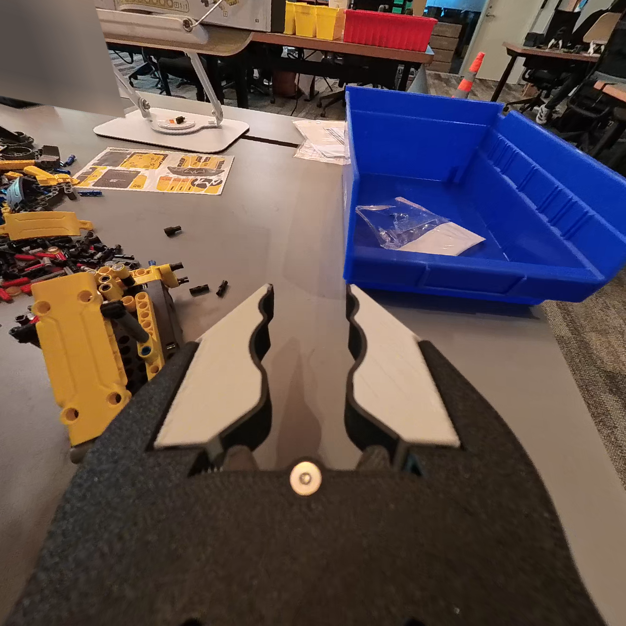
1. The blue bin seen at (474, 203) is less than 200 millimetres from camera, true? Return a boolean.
False
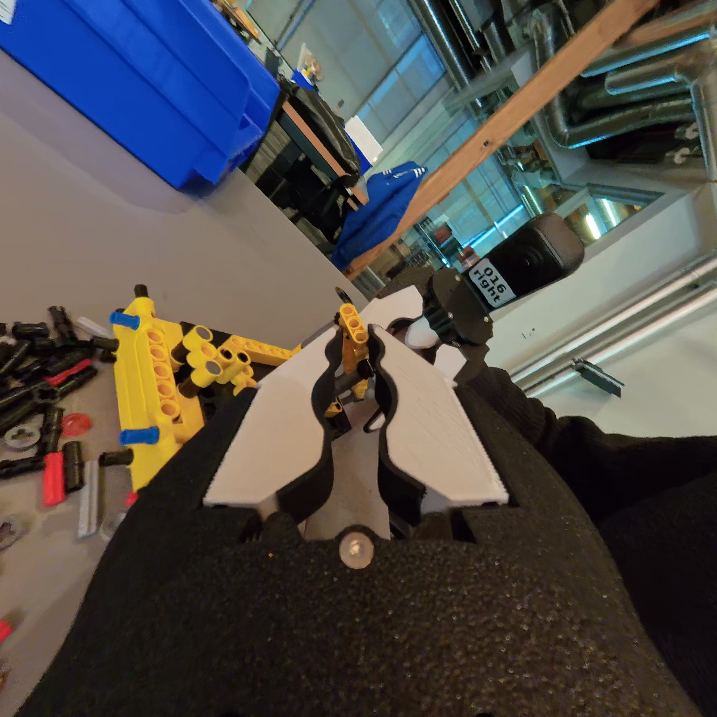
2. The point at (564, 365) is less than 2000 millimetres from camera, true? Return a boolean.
False
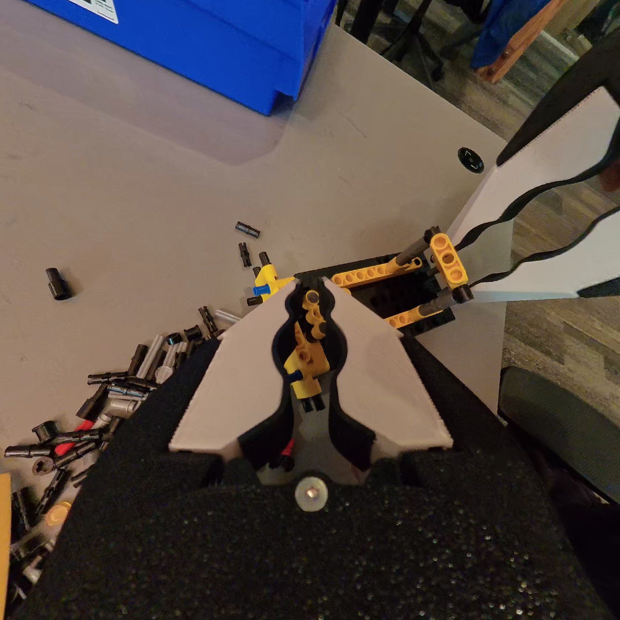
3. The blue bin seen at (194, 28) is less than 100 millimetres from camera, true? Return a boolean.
False
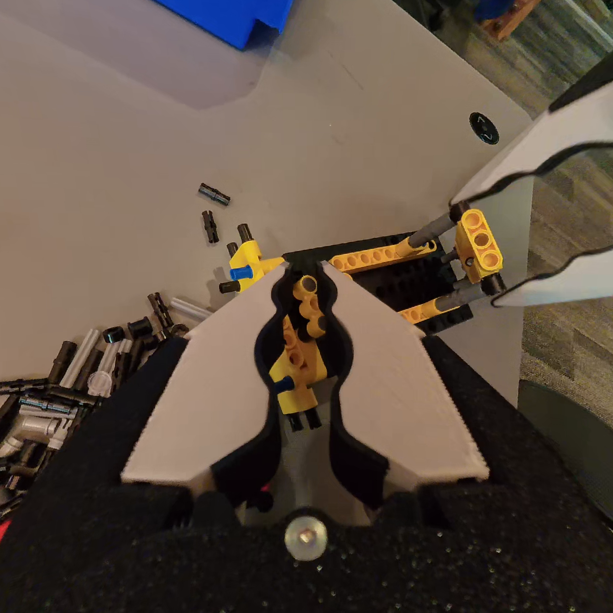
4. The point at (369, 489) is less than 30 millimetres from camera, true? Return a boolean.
False
